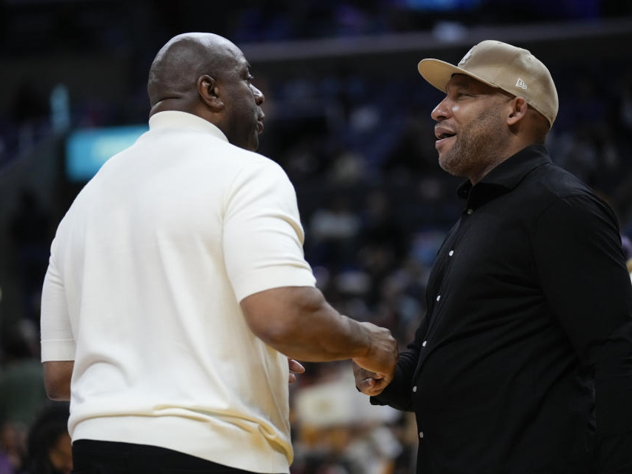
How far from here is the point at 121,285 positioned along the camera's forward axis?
174 inches

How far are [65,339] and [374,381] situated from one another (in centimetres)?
100

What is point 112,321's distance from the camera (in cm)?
441

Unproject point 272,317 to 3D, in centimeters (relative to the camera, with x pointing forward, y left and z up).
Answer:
(415, 9, -17)

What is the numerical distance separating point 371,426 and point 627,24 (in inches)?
841

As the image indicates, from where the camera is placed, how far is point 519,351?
4967 mm

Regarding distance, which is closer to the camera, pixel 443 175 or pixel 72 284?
pixel 72 284

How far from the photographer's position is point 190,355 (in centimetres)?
426

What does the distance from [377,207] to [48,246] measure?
181 inches

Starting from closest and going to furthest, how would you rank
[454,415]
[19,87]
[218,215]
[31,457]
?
[218,215], [454,415], [31,457], [19,87]

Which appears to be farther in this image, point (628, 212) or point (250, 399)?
point (628, 212)

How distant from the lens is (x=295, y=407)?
14219 millimetres

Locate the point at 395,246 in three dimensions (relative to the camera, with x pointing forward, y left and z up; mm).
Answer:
(21200, -876, -111)

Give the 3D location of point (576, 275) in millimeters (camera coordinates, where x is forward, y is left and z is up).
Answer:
(4802, -651, -97)

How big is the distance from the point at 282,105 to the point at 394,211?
673cm

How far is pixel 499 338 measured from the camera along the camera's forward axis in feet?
16.4

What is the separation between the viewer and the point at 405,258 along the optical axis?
2082 cm

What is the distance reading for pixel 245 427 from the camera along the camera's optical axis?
14.0ft

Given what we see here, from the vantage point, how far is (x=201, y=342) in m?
4.25

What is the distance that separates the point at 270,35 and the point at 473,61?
3085 cm

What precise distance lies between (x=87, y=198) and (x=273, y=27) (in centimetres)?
3226

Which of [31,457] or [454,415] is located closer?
[454,415]

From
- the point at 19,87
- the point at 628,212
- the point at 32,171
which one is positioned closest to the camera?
the point at 628,212
